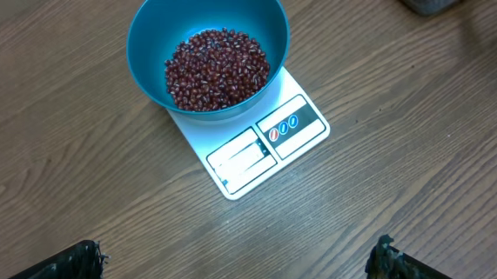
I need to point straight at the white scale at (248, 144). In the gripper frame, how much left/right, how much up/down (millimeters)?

Right: 12 millimeters / down: 65 millimeters.

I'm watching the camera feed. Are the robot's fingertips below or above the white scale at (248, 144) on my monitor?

Below.

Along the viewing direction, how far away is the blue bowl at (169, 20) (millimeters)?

333 millimeters.

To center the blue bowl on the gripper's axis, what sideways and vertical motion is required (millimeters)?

Left: 83 millimeters / up: 71 millimeters.

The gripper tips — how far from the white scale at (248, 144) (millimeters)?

253 millimeters.

